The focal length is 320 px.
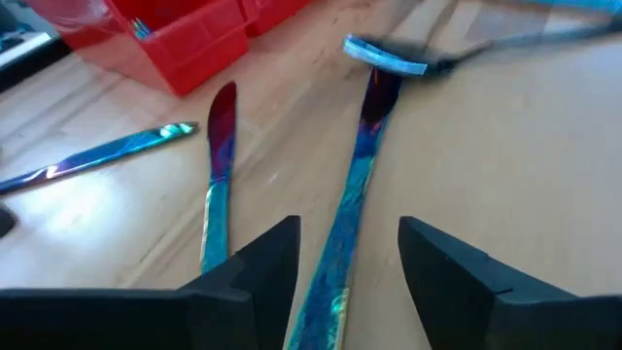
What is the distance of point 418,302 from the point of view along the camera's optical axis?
8.1cm

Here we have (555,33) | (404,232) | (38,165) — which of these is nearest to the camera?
(404,232)

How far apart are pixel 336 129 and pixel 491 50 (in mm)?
110

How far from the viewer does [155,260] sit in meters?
0.144

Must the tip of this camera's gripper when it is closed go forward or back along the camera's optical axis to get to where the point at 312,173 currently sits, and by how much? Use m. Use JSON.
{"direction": "forward", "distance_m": 0.047}

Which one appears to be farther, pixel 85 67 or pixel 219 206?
pixel 85 67

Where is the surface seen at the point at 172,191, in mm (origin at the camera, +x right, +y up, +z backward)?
(-79, -7, -174)

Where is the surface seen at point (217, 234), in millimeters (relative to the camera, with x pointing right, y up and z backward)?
(-43, -25, -141)

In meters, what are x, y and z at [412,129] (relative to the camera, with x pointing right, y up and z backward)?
(0.050, 0.025, -0.160)

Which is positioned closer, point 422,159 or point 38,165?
point 422,159

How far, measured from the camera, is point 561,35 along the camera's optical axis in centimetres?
18.3

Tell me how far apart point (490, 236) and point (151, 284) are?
0.138 metres

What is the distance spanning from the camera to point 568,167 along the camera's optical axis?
12.4cm

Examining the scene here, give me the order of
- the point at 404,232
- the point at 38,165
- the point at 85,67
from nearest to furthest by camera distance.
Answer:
the point at 404,232 → the point at 38,165 → the point at 85,67

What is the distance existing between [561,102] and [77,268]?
0.246 meters

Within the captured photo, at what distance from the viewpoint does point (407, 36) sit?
22.8 centimetres

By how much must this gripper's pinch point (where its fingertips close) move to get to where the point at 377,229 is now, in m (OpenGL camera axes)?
(0.015, -0.002, -0.016)

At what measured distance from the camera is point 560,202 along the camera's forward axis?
11.5cm

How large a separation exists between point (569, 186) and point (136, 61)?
0.284 meters

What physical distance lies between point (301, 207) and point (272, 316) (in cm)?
7.5

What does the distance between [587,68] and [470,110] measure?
0.209ft

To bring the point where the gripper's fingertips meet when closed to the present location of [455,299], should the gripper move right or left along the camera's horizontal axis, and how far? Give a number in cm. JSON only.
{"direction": "right", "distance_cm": 1.9}

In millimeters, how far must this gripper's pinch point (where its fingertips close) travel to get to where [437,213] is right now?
42

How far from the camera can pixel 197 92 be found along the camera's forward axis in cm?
25.0

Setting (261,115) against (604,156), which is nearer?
(604,156)

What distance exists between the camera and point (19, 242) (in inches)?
6.96

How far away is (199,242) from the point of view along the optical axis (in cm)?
14.4
